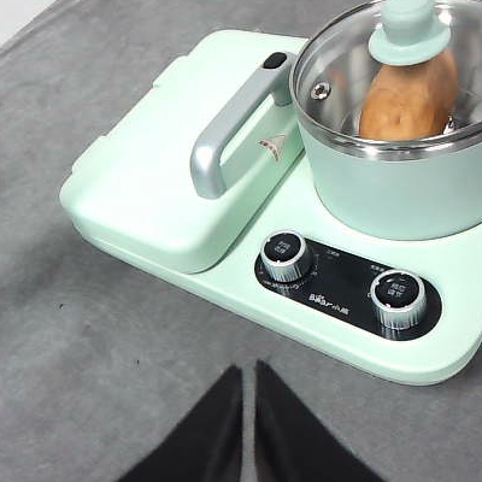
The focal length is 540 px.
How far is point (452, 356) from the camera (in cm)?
32.4
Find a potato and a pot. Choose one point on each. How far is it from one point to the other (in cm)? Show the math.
Potato: pixel (409, 103), depth ≈ 35.2 cm
Pot: pixel (433, 187), depth ≈ 33.4 cm
Offset across the image ≈ 5.7 cm
Depth offset = 35.2 − 33.4 = 1.8 cm
Straight-line distance = √(offset across the image² + depth offset²) = √(5.7² + 1.8²) = 6.0 cm
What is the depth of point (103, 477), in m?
0.393
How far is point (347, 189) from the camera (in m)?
0.366
